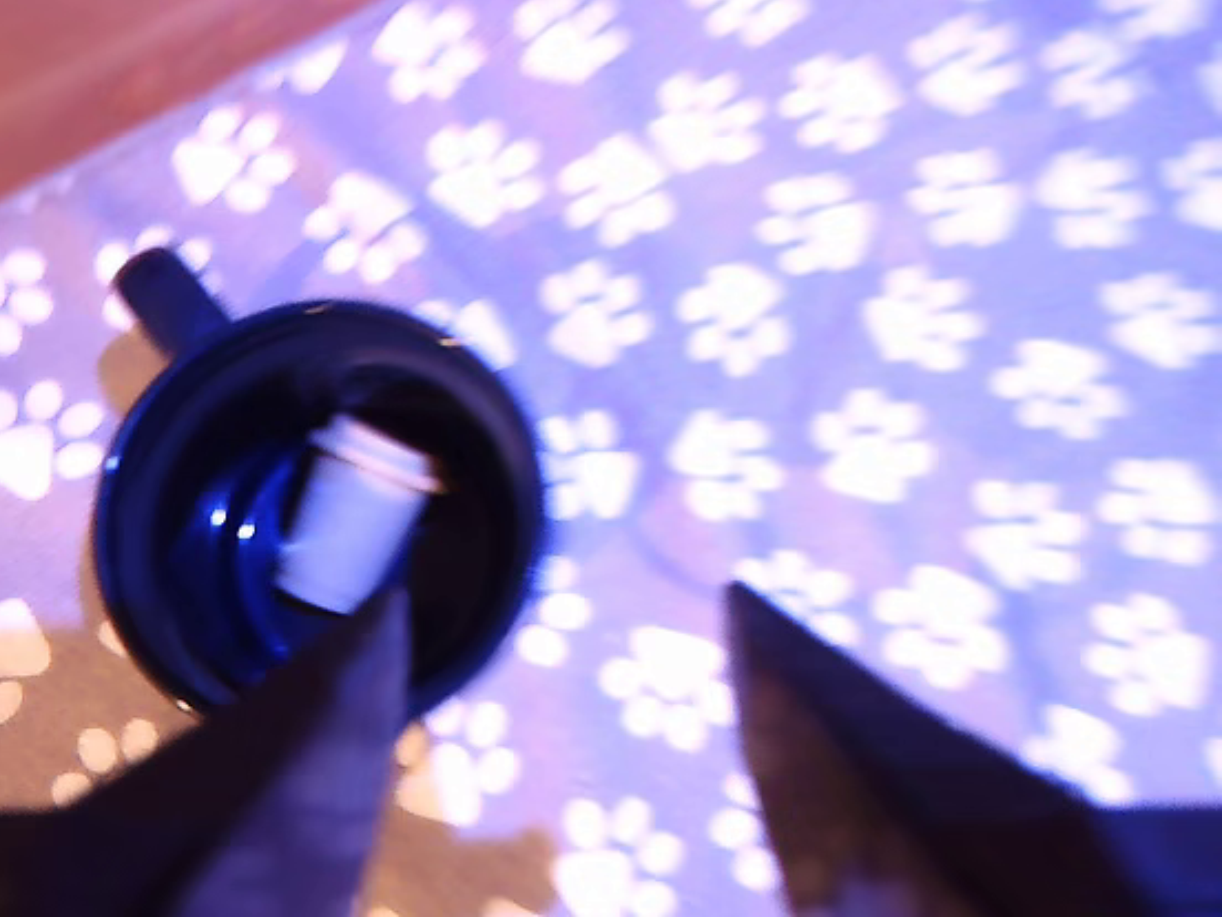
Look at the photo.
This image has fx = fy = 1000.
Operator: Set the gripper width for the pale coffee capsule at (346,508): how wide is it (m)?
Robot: 0.025 m
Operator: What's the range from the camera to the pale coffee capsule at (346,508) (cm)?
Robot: 21.3 cm
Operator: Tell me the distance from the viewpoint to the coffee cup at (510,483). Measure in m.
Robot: 0.187 m
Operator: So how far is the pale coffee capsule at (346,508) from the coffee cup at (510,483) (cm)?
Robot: 4.4 cm
